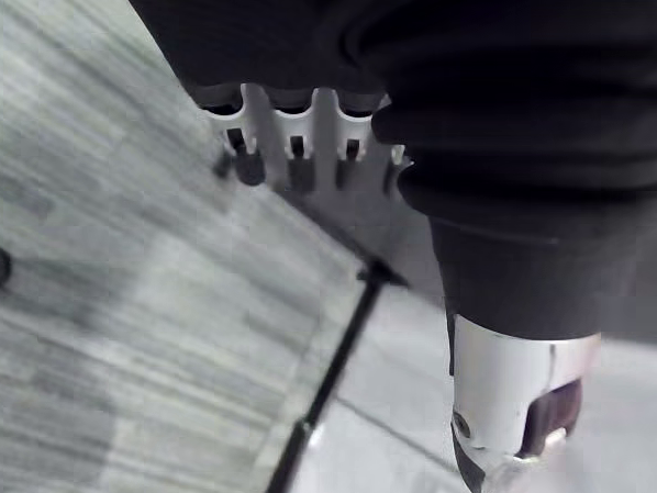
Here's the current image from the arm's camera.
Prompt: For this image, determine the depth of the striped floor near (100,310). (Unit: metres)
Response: 0.536 m

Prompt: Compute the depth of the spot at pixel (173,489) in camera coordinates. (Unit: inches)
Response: 22.7 in

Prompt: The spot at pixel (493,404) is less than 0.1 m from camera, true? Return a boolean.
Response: true

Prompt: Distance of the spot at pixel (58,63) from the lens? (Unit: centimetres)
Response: 53.2 cm

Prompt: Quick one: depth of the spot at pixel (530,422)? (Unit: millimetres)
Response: 81 mm

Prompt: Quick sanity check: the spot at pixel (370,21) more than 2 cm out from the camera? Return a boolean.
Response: true

